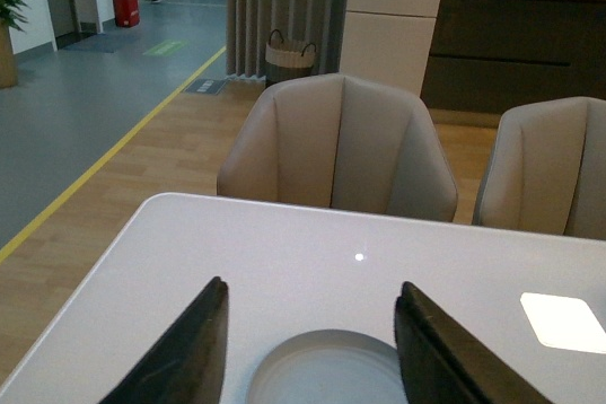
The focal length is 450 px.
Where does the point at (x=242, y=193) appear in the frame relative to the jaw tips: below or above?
above
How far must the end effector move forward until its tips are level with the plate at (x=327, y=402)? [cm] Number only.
22.3
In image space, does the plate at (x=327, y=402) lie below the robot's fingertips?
yes
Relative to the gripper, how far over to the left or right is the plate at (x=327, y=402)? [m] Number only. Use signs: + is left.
-0.052
